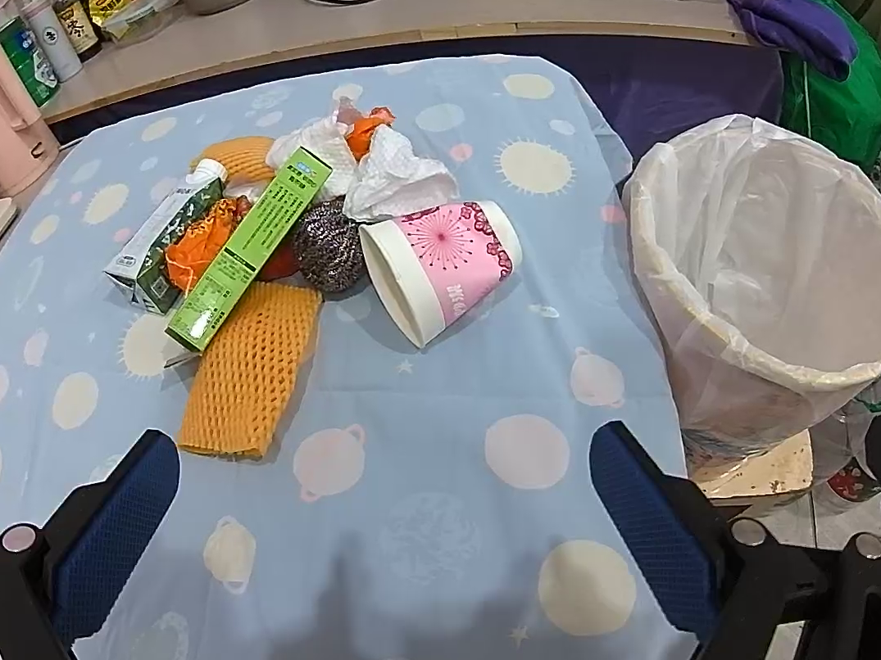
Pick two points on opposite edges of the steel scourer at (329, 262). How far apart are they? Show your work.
True size ~ 6.4 cm
Endpoints: (317, 203), (337, 297)
Size in the image = sqrt((337 - 317)**2 + (297 - 203)**2) = 96 px
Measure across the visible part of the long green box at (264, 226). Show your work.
True size ~ 15.0 cm
Endpoints: (180, 343), (315, 156)
Size in the image = sqrt((315 - 180)**2 + (343 - 156)**2) = 231 px
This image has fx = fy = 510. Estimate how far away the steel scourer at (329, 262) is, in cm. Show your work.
Distance from the camera = focal length * true size / size in the image = 510 * 6.4 / 96 = 34.0 cm
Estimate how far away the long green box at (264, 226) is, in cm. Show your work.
Distance from the camera = focal length * true size / size in the image = 510 * 15.0 / 231 = 33.1 cm
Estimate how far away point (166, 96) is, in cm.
66.0
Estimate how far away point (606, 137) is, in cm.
55.9
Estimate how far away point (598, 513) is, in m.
0.223
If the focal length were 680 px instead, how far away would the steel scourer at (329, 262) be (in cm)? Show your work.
Distance from the camera = focal length * true size / size in the image = 680 * 6.4 / 96 = 45.3 cm
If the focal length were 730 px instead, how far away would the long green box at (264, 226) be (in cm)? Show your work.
Distance from the camera = focal length * true size / size in the image = 730 * 15.0 / 231 = 47.4 cm
